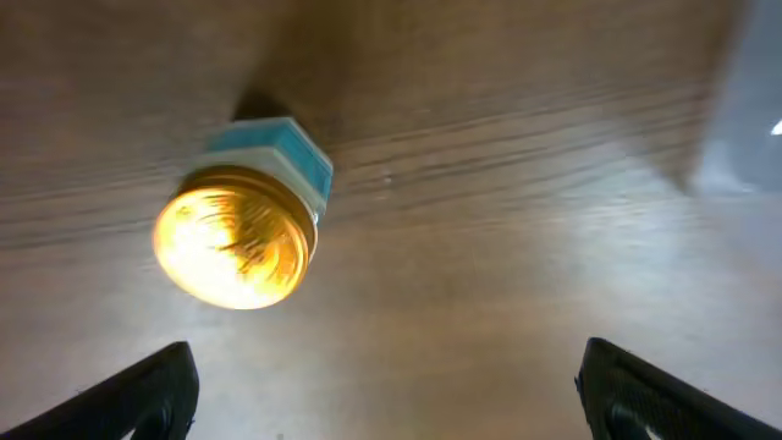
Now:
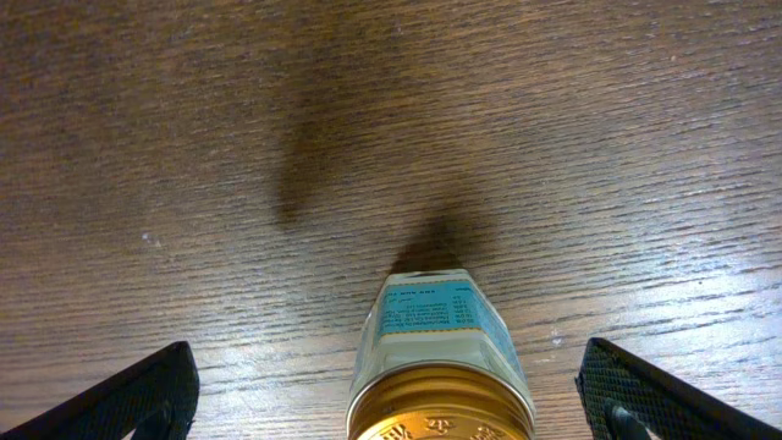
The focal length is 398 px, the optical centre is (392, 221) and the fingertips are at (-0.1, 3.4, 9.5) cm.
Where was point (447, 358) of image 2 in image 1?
[244, 163]
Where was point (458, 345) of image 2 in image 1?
[255, 156]
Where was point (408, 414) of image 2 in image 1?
[201, 191]
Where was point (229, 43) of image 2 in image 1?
out of view
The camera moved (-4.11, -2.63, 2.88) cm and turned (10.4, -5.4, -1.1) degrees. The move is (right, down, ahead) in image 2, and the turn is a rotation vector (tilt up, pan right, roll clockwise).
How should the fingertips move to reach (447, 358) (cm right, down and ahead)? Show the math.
Same point in image 1: (244, 163)
Lens distortion: small
Corrected for the turn = (244, 163) rotated by (-10.4, 5.4, 1.1) degrees = (287, 234)
Parallax in x = 287 - 447 = -160 px
Pixels from centre = 287 - 392 = -105 px
Depth = (focal length · move right - pixels from centre · move ahead) / parallax = (398 · (-4.11) - (-105) · 2.88) / (-160) = (-1635.78 - (-302.4)) / (-160) = -1333.38 / (-160) = 8.3 cm
Right of the camera = (x - centre x) · depth / focal length = (447 - 392) · 8.3 / 398 = 1.1 cm
Down from the camera = (y - centre y) · depth / focal length = (358 - 221) · 8.3 / 398 = 2.9 cm
From the fingertips = (right, down, depth) - fingertips = (1.1, 2.9, 8.3) - (-0.1, 3.4, 9.5) = (1.2, -0.5, -1.2) cm
Would the fingertips close on that exact spot? yes
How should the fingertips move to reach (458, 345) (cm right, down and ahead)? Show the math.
Same point in image 1: (255, 156)
Lens distortion: small
Corrected for the turn = (255, 156) rotated by (-10.4, 5.4, 1.1) degrees = (298, 227)
Parallax in x = 298 - 458 = -160 px
Pixels from centre = 298 - 392 = -94 px
Depth = (focal length · move right - pixels from centre · move ahead) / parallax = (398 · (-4.11) - (-94) · 2.88) / (-160) = (-1635.78 - (-270.72)) / (-160) = -1365.06 / (-160) = 8.5 cm
Right of the camera = (x - centre x) · depth / focal length = (458 - 392) · 8.5 / 398 = 1.4 cm
Down from the camera = (y - centre y) · depth / focal length = (345 - 221) · 8.5 / 398 = 2.6 cm
From the fingertips = (right, down, depth) - fingertips = (1.4, 2.6, 8.5) - (-0.1, 3.4, 9.5) = (1.5, -0.8, -1.0) cm
Would the fingertips close on that exact spot? maybe
